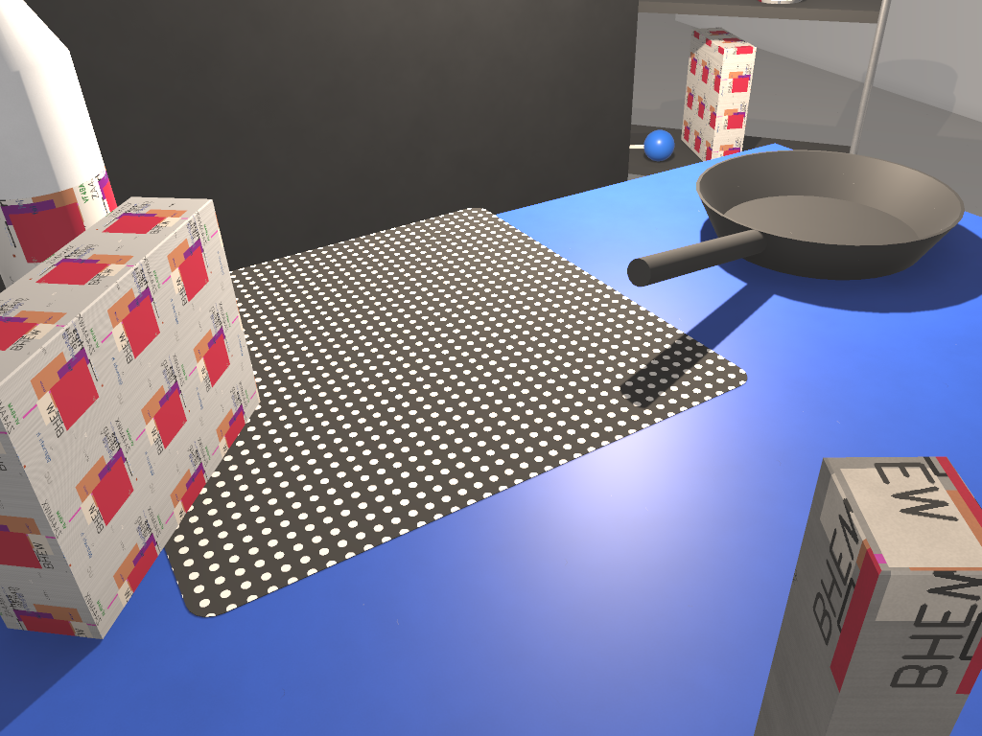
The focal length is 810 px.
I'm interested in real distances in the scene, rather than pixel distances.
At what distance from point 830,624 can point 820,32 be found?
15.298ft

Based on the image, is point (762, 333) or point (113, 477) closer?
point (113, 477)

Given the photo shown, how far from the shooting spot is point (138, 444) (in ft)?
1.462

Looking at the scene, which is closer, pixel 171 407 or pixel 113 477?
pixel 113 477

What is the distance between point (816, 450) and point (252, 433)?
0.381 metres

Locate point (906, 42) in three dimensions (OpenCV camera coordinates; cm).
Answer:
(191.0, -149.5, 373.3)

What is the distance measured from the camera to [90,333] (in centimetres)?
39.9

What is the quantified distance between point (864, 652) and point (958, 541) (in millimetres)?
40

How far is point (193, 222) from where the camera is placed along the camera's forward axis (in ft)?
1.604

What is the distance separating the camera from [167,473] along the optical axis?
47.6cm

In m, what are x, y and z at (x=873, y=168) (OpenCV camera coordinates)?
(0.398, -0.208, 0.847)

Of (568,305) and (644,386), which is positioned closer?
(644,386)

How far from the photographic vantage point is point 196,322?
49.9 cm

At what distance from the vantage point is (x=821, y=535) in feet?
0.817

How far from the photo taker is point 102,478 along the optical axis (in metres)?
0.415

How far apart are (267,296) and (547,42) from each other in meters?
0.640

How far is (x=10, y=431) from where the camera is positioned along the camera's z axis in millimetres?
349
